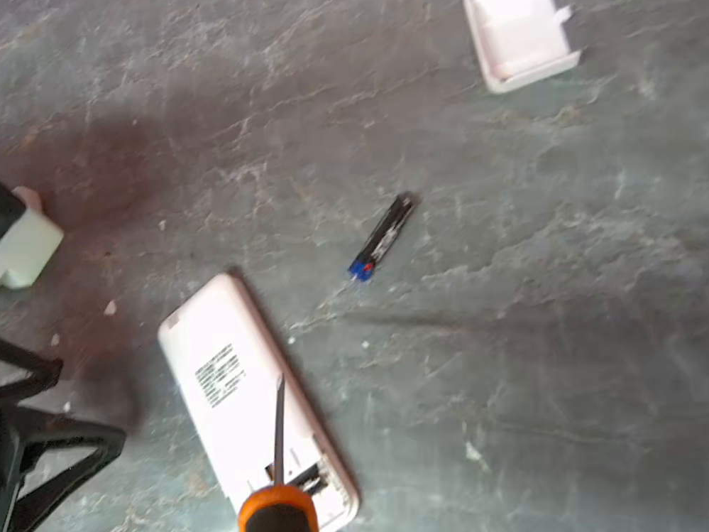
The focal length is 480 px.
the batteries located at (381, 236) depth (from camera) = 236 millimeters
the orange-and-black screwdriver located at (276, 507) depth from viewpoint = 89 millimeters
estimated depth of the white battery cover located at (520, 23) = 250 millimeters
depth to pixel (292, 524) = 86 millimeters
range to pixel (134, 319) = 272 millimeters
pixel (18, 57) range from camera = 374 millimeters
